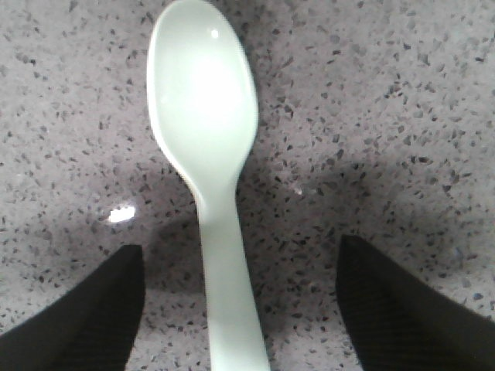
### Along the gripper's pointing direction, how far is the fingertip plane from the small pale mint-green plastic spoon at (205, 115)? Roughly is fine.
Still 1cm.

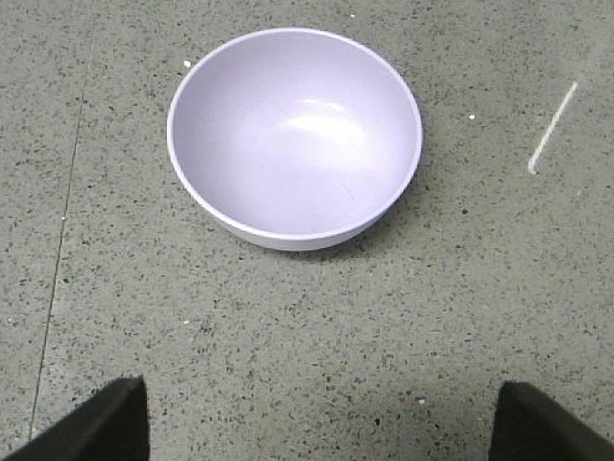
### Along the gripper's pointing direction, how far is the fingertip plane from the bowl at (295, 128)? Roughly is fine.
Still 28cm.

